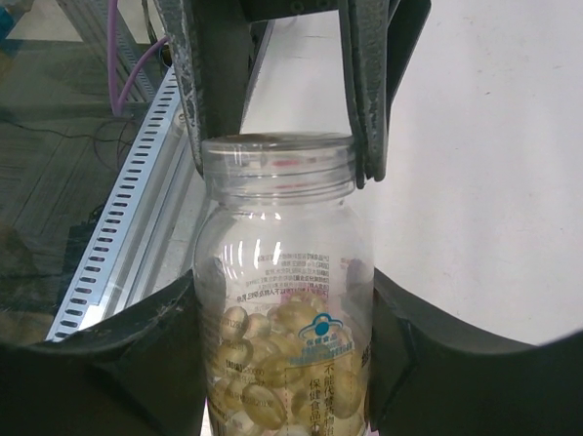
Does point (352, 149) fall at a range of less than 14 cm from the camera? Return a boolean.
True
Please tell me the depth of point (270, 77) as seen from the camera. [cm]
Approx. 47.4 cm
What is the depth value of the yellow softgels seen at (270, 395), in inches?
Approx. 3.6 in
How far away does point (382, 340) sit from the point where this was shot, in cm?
Approx. 10.1 cm
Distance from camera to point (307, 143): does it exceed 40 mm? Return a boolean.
True
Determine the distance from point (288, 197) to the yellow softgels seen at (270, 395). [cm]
Approx. 4.8 cm
